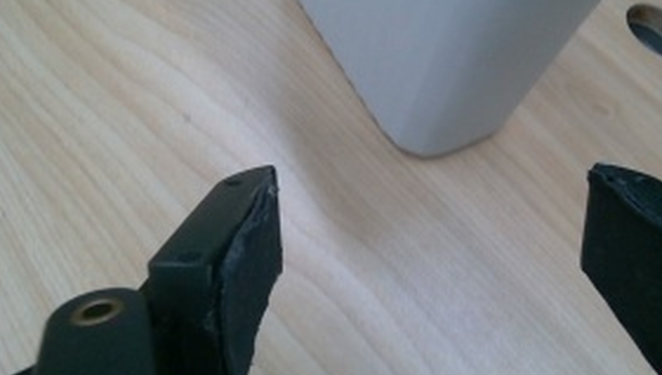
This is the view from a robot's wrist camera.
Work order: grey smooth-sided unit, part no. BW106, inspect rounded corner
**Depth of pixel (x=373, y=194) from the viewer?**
22.2 cm

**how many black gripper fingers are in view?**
two

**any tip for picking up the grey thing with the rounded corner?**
reposition first, grip opposite sides gently

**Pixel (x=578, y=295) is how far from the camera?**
21.2 cm

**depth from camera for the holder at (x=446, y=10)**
15.9 cm

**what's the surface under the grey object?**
light wood-grain surface

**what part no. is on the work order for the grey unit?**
BW106

